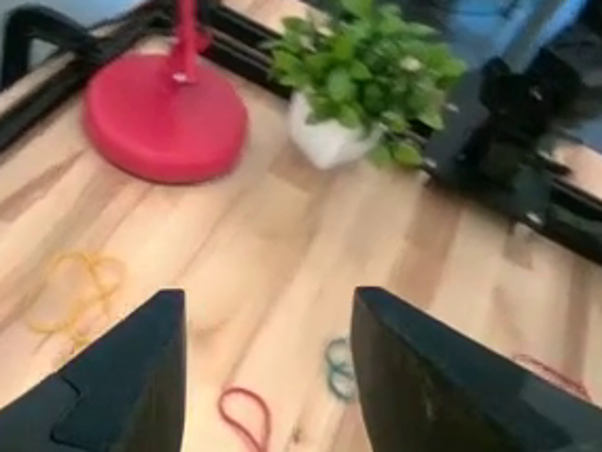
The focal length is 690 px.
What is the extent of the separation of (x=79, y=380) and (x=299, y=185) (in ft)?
1.824

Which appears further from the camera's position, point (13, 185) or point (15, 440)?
point (13, 185)

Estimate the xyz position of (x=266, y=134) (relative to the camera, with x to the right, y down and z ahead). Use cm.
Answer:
(-3.5, -8.7, 65.5)

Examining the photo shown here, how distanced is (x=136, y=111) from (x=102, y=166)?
0.057 m

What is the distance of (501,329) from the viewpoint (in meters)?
0.595

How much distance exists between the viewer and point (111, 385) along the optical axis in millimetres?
70

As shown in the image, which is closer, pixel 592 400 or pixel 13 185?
pixel 13 185

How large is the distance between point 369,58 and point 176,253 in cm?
21.7

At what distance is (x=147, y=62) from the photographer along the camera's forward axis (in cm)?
61.9

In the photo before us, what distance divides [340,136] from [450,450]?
0.529 m

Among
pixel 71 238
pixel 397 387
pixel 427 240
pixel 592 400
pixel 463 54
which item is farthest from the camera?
pixel 463 54

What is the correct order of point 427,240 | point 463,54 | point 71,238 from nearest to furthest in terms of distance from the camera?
point 71,238 → point 427,240 → point 463,54

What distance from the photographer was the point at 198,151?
57.0 cm

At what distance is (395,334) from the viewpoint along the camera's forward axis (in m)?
0.090

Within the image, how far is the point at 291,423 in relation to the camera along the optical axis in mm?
469

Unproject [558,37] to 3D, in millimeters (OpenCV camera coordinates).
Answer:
(214, -159, 602)

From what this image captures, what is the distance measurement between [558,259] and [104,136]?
1.426 ft

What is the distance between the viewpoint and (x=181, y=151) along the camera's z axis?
563mm

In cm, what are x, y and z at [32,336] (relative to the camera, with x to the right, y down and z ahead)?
(-17.8, 7.3, 43.8)

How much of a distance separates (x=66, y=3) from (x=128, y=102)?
5.843 feet

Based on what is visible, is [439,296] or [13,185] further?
[439,296]

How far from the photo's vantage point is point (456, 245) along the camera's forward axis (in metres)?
0.645

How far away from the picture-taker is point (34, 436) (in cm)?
6.0
